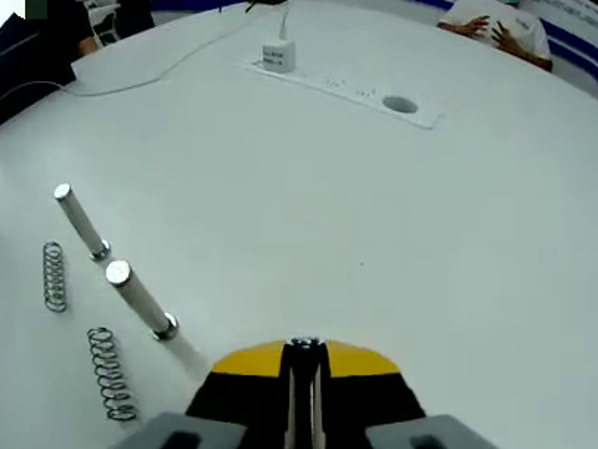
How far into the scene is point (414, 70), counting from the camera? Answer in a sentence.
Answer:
I'd say 40.7 cm.
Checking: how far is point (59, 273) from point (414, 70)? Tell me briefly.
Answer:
Just about 49.5 cm.
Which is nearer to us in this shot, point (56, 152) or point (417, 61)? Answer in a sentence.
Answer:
That would be point (56, 152).
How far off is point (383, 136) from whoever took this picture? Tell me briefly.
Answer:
Estimated at 27.7 cm.
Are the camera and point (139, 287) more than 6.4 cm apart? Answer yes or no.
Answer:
yes
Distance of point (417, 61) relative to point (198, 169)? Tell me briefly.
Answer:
Just about 40.8 cm.
